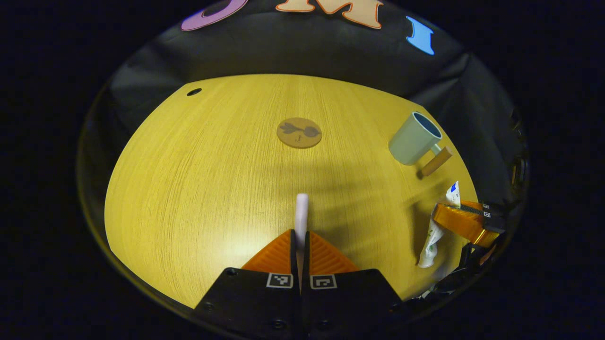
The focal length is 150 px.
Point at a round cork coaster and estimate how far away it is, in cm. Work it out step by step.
Position in the image: (299, 132)
Edges: (277, 132), (321, 132)
Size in the image = 321 − 277 = 44 px
Actual size ≈ 8.2 cm
Distance from the camera = focal length × actual size / size in the image = 150 × 8.2 / 44 = 28.0 cm
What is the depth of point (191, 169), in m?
0.195
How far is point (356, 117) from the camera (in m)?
0.336
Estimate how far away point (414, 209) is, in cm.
21.3
